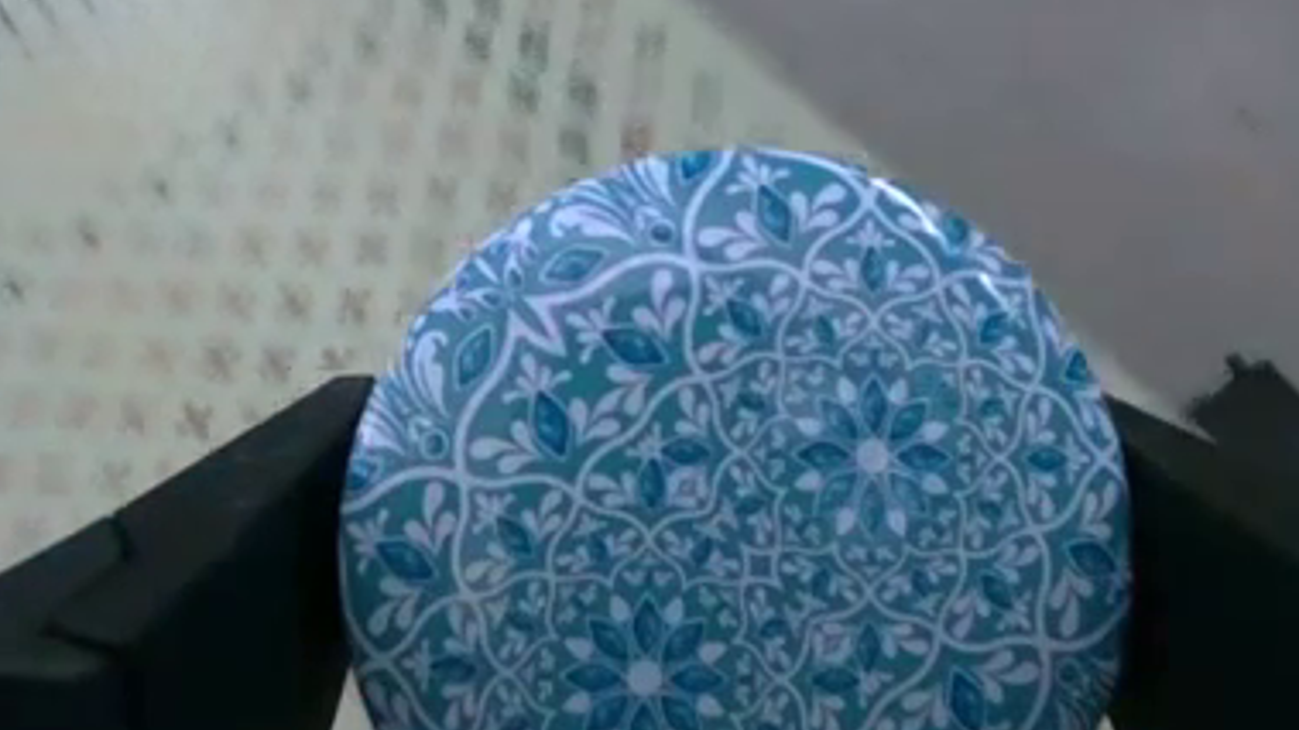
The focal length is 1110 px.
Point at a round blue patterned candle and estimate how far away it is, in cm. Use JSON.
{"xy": [738, 522], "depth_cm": 8.0}
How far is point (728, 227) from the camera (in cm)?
8.3
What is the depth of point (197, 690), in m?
0.067
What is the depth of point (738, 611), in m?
0.079
